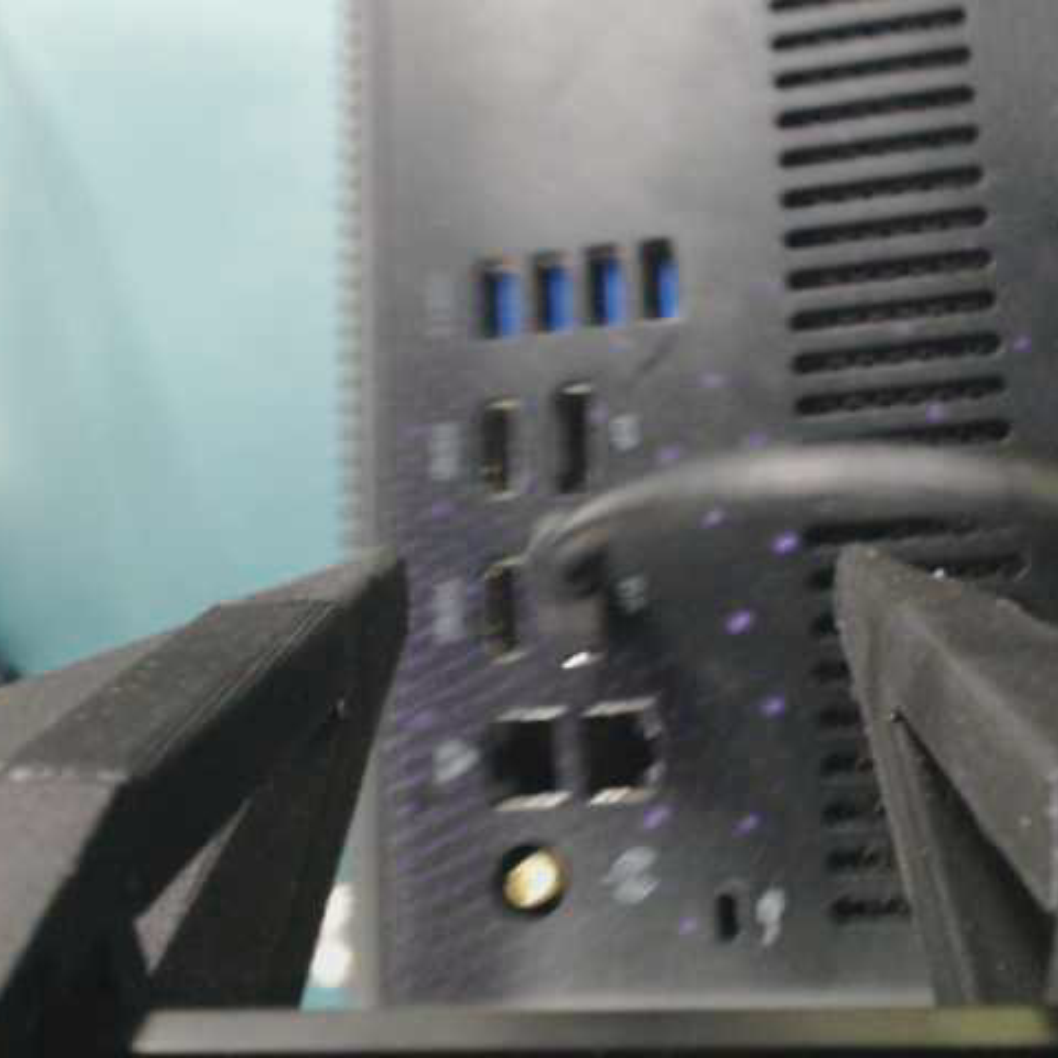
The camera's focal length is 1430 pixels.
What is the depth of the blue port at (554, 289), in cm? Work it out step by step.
True span ~ 1.1 cm
Endpoints: (553, 260), (556, 328)
Span in pixels = sqrt((556 - 553)**2 + (328 - 260)**2) = 68 px
Depth = focal length * true span / span in pixels = 1430 * 1.1 / 68 = 23.1 cm
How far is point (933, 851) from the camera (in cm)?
12.4
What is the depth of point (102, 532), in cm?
44.7
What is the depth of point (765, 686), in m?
0.207
